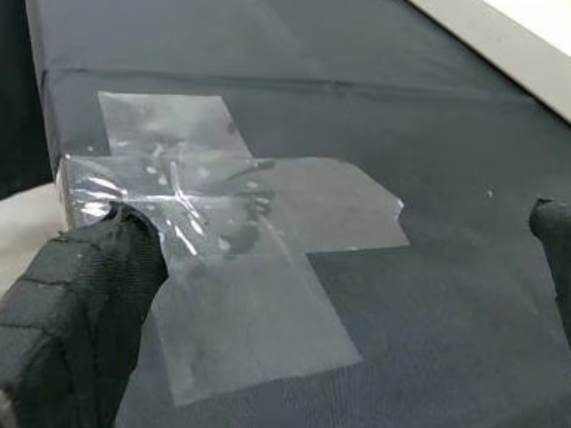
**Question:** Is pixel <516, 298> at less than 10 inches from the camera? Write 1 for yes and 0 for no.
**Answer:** 1

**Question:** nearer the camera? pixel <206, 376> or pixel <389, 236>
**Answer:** pixel <206, 376>

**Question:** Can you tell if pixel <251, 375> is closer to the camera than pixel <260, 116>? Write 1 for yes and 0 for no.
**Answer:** 1

